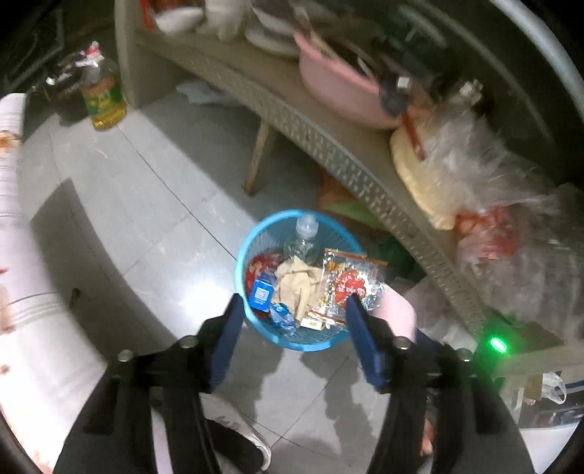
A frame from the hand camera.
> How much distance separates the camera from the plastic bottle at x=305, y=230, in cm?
~39.9 centimetres.
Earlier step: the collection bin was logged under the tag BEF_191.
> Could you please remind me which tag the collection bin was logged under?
The collection bin was logged under the tag BEF_191.
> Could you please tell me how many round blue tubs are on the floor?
There is one round blue tub on the floor.
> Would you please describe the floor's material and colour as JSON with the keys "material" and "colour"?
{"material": "tile", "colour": "grey"}
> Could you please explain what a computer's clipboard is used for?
A clipboard temporarily holds copied or cut data so that it can be pasted elsewhere.
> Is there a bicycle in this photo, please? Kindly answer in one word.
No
